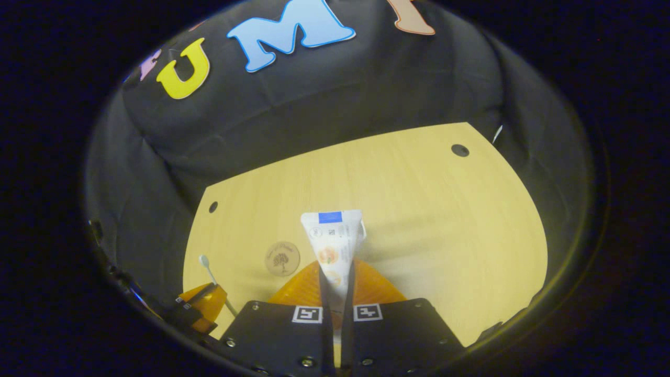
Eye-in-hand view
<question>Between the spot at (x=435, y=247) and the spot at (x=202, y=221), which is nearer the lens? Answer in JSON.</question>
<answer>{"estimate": "spot at (x=435, y=247)"}</answer>
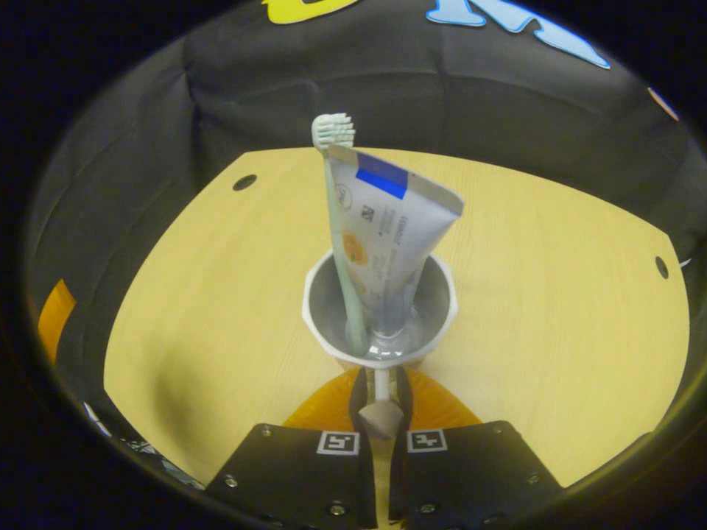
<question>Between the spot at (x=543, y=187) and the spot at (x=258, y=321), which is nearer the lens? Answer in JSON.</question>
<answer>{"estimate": "spot at (x=258, y=321)"}</answer>
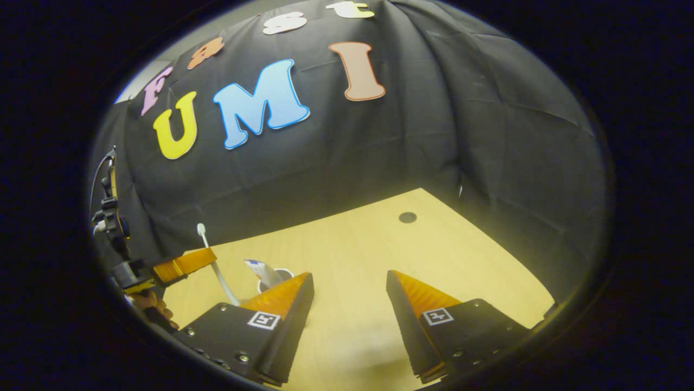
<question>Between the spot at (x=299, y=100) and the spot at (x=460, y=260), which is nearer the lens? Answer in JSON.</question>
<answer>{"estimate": "spot at (x=460, y=260)"}</answer>
